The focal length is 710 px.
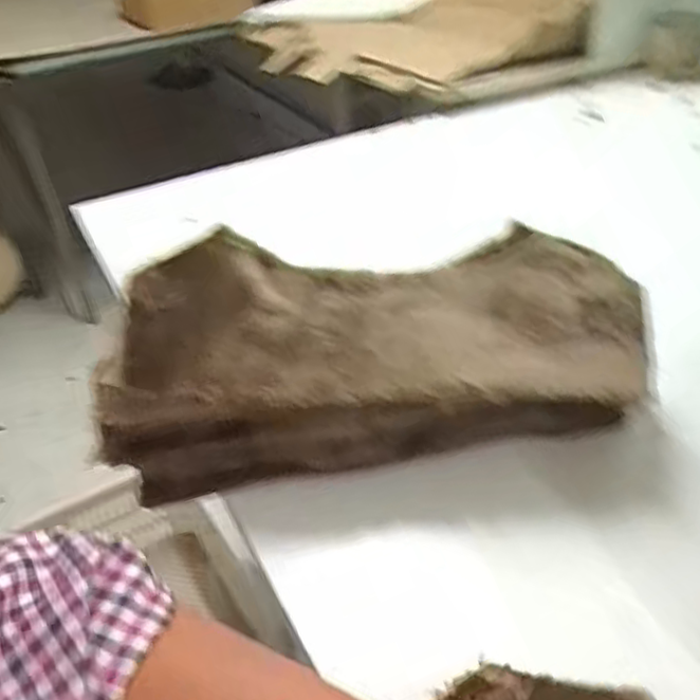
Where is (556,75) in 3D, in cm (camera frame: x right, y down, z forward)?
(30.6, -40.7, 105.0)

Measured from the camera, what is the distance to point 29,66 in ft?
4.917

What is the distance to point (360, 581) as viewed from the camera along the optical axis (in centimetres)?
44.5

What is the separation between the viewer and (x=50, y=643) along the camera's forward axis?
253 millimetres

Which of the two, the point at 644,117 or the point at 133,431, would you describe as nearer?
the point at 133,431

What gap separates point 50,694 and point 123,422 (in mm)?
218

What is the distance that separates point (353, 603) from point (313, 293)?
7.99 inches

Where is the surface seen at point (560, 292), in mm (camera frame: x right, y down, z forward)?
(141, -39, 475)

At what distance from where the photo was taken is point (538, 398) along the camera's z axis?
444 mm

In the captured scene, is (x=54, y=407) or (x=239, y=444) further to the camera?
(x=54, y=407)

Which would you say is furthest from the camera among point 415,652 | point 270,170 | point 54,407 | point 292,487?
point 54,407

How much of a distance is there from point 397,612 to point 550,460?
0.145m

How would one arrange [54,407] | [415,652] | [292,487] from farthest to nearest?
[54,407] > [292,487] > [415,652]

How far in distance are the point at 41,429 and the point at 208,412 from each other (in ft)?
4.553

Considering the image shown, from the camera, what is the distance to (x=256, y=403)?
43.9 centimetres

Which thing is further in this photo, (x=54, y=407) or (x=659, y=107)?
(x=54, y=407)

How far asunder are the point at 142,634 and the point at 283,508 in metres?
0.198

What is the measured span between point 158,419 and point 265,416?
67mm

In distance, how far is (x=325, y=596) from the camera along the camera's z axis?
44.4 centimetres

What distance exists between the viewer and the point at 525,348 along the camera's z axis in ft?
1.488

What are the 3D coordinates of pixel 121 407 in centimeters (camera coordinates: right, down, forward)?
(-14.3, 3.6, 44.3)

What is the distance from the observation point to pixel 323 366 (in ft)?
1.454

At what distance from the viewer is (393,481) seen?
470 mm
